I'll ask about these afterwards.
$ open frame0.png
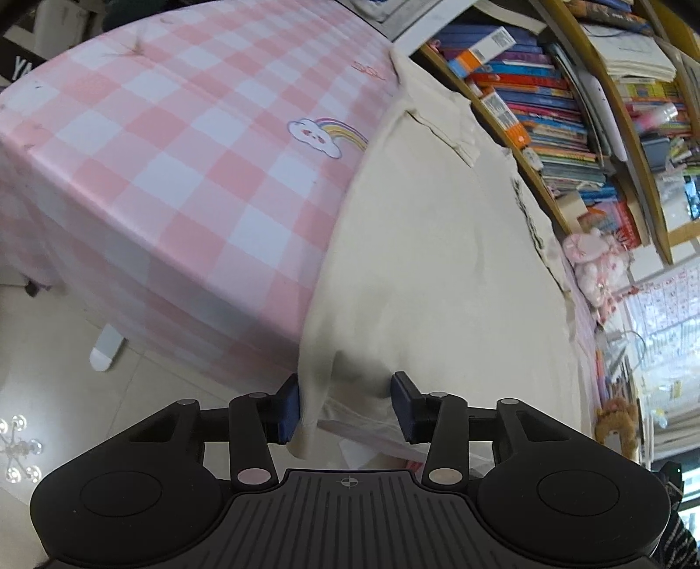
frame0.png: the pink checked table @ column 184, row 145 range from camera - 13.2 cm
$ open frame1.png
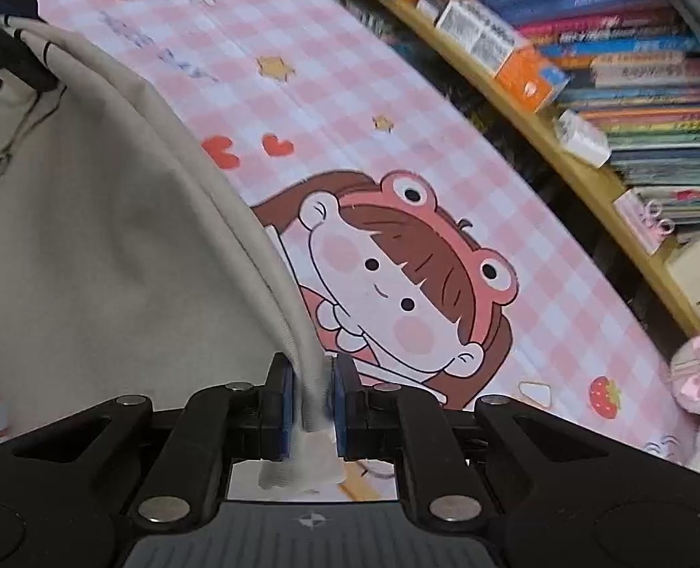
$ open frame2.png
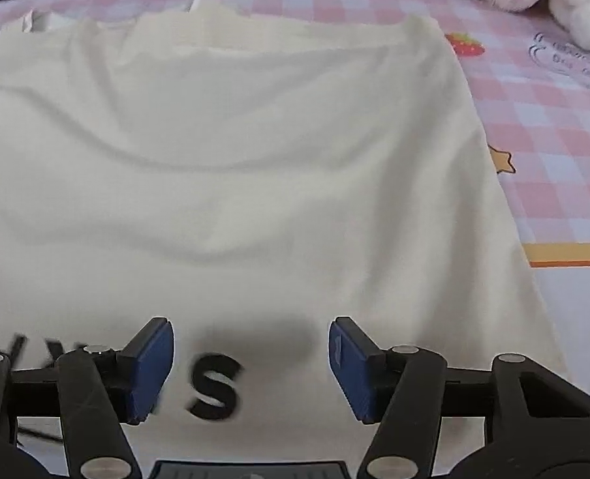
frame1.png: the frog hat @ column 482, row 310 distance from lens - 35.2 cm
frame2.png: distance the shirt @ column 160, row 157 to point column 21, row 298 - 10.5 cm
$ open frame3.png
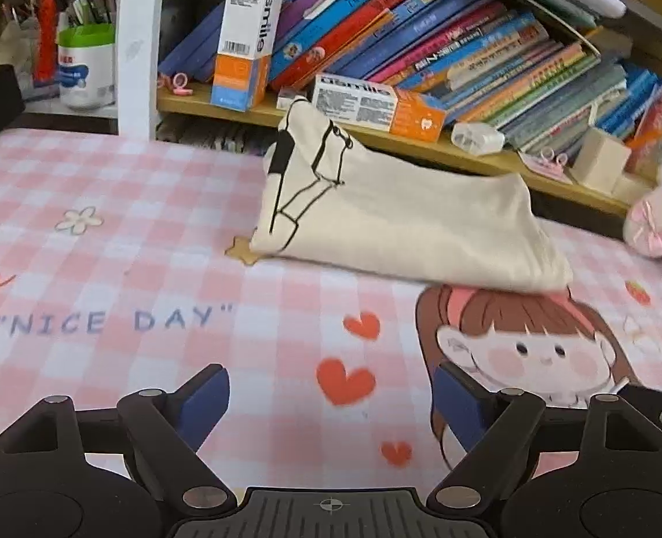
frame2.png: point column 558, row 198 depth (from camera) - 23.9 cm
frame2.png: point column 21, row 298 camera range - 19.0 cm
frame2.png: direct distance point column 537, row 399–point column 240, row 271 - 14.4 cm
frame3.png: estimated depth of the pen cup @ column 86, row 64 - 41.4 cm
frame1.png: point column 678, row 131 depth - 39.7 cm
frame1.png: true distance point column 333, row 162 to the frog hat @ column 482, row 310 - 15.7 cm
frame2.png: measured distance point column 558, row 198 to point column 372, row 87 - 13.3 cm
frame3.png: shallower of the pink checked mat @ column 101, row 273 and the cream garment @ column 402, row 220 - the pink checked mat
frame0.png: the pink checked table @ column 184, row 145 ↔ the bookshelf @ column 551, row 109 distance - 74.3 cm
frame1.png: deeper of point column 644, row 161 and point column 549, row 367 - point column 644, row 161
